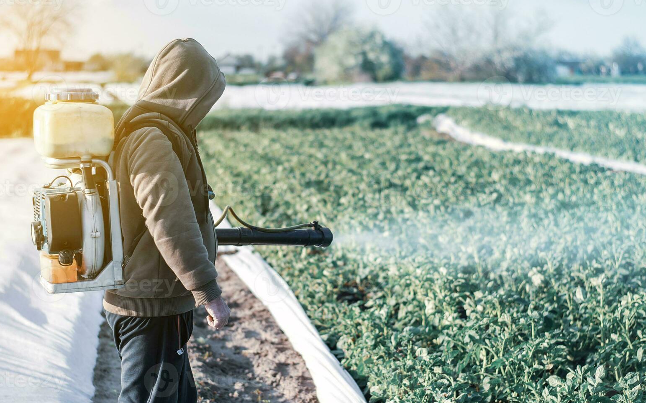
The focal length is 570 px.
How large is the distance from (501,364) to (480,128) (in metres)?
12.3

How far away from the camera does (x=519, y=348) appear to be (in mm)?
2409

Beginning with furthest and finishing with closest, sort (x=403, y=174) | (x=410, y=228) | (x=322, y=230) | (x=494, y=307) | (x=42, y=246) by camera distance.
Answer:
(x=403, y=174) → (x=410, y=228) → (x=494, y=307) → (x=322, y=230) → (x=42, y=246)

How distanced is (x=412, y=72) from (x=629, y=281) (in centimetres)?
3268

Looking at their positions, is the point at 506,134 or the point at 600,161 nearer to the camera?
the point at 600,161

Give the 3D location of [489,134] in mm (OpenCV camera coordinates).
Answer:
(3910, -1579, 13351)

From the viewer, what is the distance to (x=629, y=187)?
5677 mm

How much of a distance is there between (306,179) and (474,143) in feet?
26.7

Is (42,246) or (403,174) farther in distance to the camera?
(403,174)

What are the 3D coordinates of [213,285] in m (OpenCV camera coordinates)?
(-0.31, 0.24, 1.61)

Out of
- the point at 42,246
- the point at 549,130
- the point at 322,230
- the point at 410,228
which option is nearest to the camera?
the point at 42,246

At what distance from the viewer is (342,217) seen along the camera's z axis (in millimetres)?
4731

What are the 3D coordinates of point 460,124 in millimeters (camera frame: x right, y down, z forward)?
(3835, -2142, 15843)

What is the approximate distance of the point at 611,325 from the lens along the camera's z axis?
8.96ft

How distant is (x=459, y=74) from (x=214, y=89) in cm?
3244

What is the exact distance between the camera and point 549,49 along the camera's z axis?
29.5m

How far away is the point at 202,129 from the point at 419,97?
1267 centimetres

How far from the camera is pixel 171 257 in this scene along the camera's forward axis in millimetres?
1556

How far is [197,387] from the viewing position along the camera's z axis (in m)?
2.82

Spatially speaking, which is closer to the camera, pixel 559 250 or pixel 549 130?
pixel 559 250

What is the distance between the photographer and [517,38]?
30.1 meters

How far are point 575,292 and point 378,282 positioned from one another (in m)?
1.24

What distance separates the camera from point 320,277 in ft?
12.5
